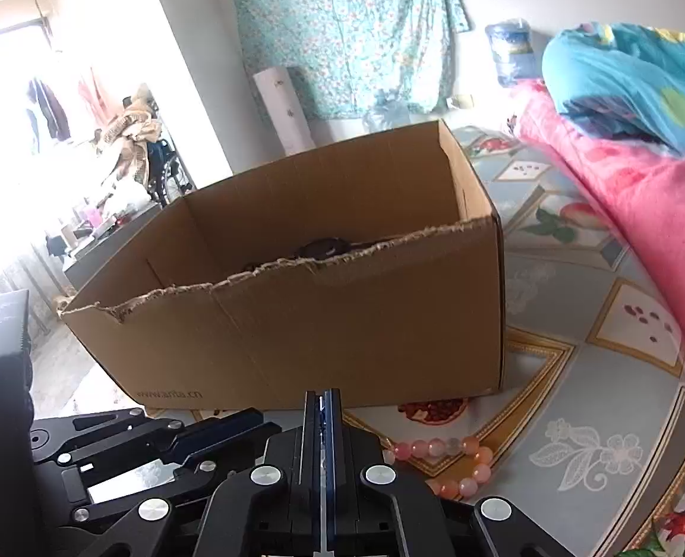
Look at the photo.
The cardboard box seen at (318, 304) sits 167 mm from the camera.
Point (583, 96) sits 330 mm from the camera.
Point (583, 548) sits 95 mm from the camera.
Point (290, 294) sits 165 mm from the camera.
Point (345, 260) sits 151 mm from the camera.
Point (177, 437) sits 150 mm from the camera.
